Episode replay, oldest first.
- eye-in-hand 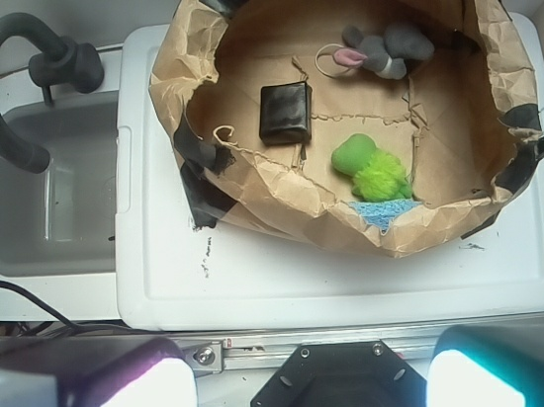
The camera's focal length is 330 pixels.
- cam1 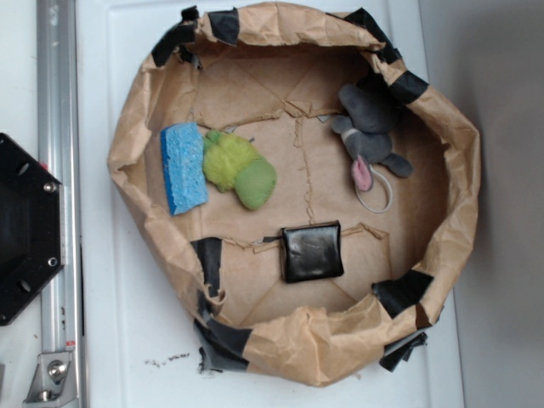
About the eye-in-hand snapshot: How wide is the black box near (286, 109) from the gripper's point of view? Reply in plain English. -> Side to side, the width of the black box near (286, 109) is about 4.3 cm.
